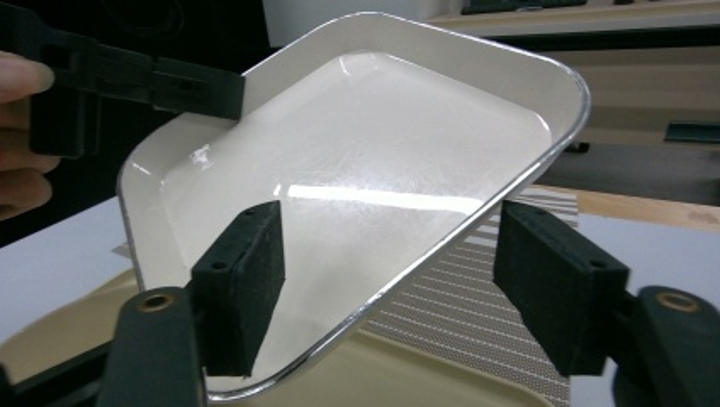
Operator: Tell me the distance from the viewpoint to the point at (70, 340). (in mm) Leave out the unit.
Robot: 293
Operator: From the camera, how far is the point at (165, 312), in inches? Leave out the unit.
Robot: 2.5
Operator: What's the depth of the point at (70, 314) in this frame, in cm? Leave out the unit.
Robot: 31.3
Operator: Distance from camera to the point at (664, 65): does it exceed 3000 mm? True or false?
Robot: false
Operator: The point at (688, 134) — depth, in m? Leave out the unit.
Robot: 1.130
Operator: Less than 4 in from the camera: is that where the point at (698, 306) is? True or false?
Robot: true
